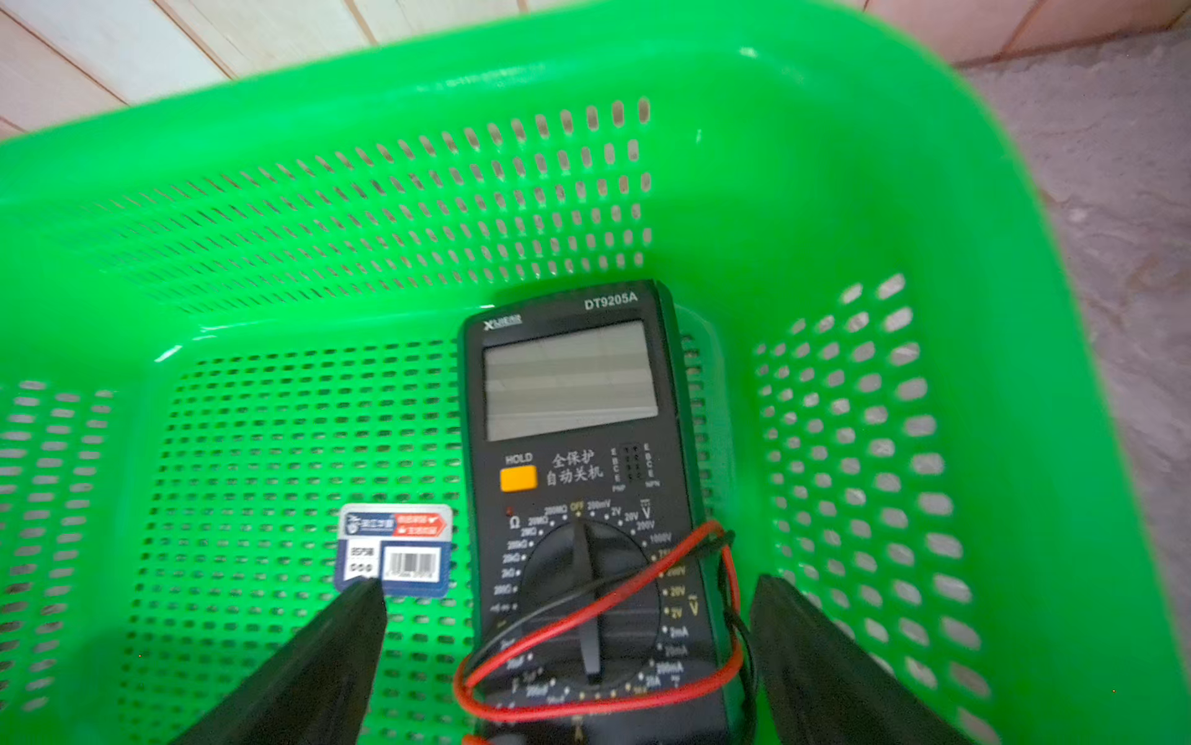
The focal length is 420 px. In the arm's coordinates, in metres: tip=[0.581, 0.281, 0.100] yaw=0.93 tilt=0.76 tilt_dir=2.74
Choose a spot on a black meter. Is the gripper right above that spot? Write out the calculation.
Black meter: at (580, 441)
Going straight down, the gripper lands at: (599, 576)
Gap right in the image ≈ -0.006 m
Gap up in the image ≈ 0.039 m
Image right, in the arm's axes = (cos(yaw), sin(yaw)) = (cos(0.93), sin(0.93)) = (0.598, 0.802)
Image up, in the arm's axes = (-sin(yaw), cos(yaw)) = (-0.802, 0.598)
Move = gap right × image right + gap up × image up = -0.006 × (0.598, 0.802) + 0.039 × (-0.802, 0.598) = (-0.035, 0.019) m
Target = tip + move = (0.581, 0.281) + (-0.035, 0.019) = (0.546, 0.300) m
Distance to move = √((-0.035)² + 0.019²) = 0.040 m
Lined up (within 0.02 m)? 0.040 ≥ 0.02, so no
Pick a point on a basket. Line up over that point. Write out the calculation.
Basket: at (258, 239)
Going straight down, the gripper lands at: (599, 576)
Gap right in the image ≈ -0.134 m
Gap up in the image ≈ 0.112 m
Image right, in the arm's axes = (cos(yaw), sin(yaw)) = (cos(0.93), sin(0.93)) = (0.598, 0.802)
Image up, in the arm's axes = (-sin(yaw), cos(yaw)) = (-0.802, 0.598)
Move = gap right × image right + gap up × image up = -0.134 × (0.598, 0.802) + 0.112 × (-0.802, 0.598) = (-0.170, -0.040) m
Target = tip + move = (0.581, 0.281) + (-0.170, -0.040) = (0.411, 0.241) m
Distance to move = √((-0.170)² + (-0.040)²) = 0.175 m
Lined up to begin with (within 0.02 m)? 0.175 ≥ 0.02, so no
